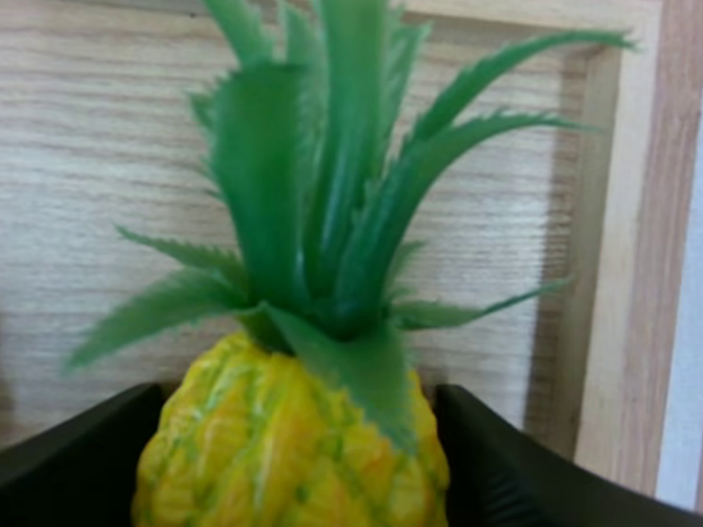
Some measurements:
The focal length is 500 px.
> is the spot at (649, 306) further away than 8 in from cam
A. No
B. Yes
A.
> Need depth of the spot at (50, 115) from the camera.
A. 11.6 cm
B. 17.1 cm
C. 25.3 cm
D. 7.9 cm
A.
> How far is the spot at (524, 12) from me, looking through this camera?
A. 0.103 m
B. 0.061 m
A.
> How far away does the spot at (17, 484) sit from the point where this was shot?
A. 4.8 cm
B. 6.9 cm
B.
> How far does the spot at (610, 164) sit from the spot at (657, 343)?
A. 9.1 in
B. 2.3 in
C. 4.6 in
B.
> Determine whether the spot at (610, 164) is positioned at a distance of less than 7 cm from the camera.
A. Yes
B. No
B.
